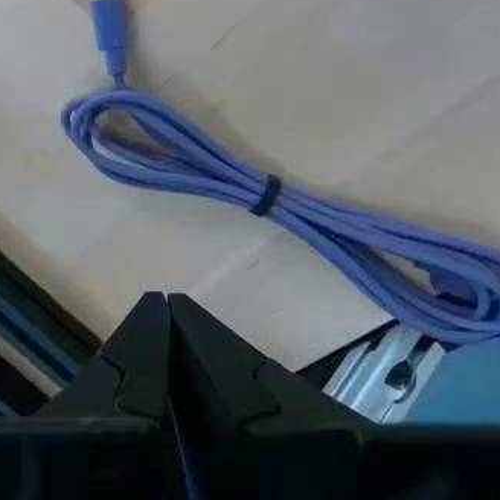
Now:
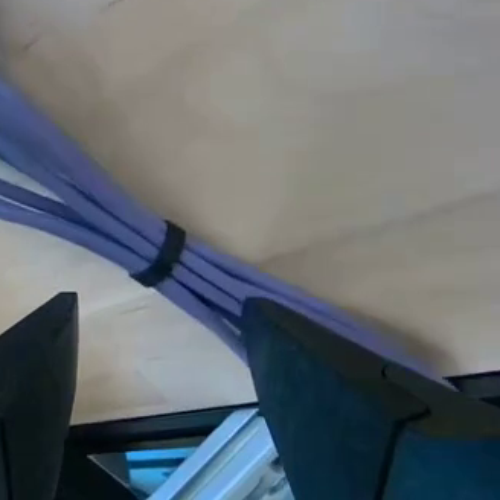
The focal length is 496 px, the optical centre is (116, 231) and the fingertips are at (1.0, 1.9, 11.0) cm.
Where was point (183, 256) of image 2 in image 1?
[284, 191]
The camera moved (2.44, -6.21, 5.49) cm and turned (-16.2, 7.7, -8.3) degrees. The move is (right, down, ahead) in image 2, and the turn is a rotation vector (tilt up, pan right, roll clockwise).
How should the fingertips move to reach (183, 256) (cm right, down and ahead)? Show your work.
Same point in image 1: (284, 191)
Lens distortion: small
Corrected for the turn = (284, 191) rotated by (16.2, -7.7, 8.3) degrees = (234, 68)
Disparity in y = 68 - 256 = -188 px
Pixels from centre = 68 - 231 = -163 px
Depth = (focal length * move down - pixels from centre * move ahead) / disparity = (496 * (-6.21) - (-163) * 5.49) / (-188) = (-3080.16 - (-894.87)) / (-188) = -2185.29 / (-188) = 11.6 cm
Right of the camera = (x - centre x) * depth / focal length = (183 - 116) * 11.6 / 496 = 1.6 cm
Down from the camera = (y - centre y) * depth / focal length = (256 - 231) * 11.6 / 496 = 0.6 cm
From the fingertips = (right, down, depth) - fingertips = (1.6, 0.6, 11.6) - (1.0, 1.9, 11.0) = (0.6, -1.3, 0.6) cm
Would closing now pinch that exact spot? maybe
